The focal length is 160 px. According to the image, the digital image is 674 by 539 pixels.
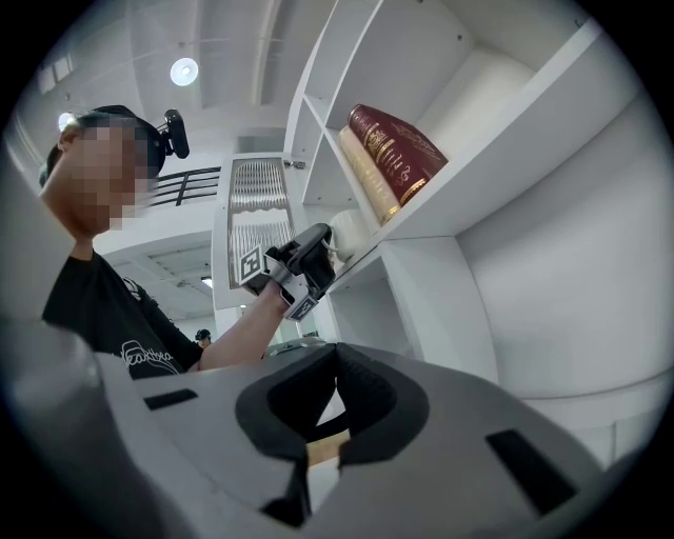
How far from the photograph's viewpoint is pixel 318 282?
30.0 centimetres

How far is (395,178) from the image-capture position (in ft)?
0.58

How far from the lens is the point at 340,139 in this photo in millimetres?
262

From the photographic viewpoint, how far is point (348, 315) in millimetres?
436

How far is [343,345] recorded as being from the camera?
0.323 ft

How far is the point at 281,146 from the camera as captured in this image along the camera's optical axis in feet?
9.43

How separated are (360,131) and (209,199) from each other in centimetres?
256.1

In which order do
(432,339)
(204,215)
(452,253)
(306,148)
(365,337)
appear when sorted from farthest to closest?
(204,215) → (306,148) → (365,337) → (452,253) → (432,339)

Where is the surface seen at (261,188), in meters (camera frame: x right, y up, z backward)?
(-0.275, 0.287, -0.511)

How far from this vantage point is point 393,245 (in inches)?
8.64

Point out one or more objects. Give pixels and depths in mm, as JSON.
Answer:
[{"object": "cup", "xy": [345, 227], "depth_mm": 307}]

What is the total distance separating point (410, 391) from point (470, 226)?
36.0 centimetres

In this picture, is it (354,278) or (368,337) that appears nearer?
(354,278)

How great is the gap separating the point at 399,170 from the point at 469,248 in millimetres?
250

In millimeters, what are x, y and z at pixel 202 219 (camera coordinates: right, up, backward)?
(-1527, 550, -1446)

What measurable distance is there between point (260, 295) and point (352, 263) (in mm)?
178

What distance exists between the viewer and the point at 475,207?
184 mm

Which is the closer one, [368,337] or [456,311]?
[456,311]
